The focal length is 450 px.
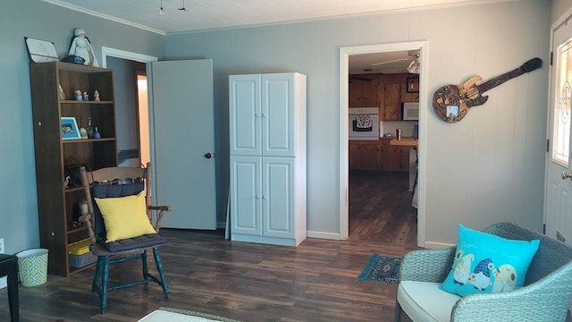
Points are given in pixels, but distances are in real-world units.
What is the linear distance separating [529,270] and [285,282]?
197cm

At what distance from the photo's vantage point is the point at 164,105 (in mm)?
5234

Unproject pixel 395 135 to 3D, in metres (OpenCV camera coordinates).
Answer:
(2.57, -0.60, 10.48)

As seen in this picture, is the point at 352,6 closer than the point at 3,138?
No

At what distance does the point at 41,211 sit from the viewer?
3.84 metres

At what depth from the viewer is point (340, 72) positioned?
468 cm

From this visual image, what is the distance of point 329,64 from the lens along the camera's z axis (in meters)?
4.73

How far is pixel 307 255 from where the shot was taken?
4355mm

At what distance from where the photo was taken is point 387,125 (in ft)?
34.8

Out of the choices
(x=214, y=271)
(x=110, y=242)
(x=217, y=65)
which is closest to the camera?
(x=110, y=242)

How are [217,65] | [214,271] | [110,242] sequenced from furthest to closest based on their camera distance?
[217,65] → [214,271] → [110,242]

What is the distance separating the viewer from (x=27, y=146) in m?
3.78

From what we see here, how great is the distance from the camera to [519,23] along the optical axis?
4.02m

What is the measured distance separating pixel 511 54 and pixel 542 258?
2.59m

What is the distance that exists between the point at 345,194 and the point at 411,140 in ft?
11.0

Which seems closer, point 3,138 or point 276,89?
point 3,138

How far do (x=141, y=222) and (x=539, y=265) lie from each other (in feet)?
8.68

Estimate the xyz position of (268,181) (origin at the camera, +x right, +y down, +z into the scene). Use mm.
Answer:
(-183, 211, 4680)

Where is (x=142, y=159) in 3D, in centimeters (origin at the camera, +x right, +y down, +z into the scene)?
(-226, -2, 702)

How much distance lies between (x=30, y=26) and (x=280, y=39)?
2.40 metres

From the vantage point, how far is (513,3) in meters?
4.03

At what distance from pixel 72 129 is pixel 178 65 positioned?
154 cm

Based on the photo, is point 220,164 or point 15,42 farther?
point 220,164
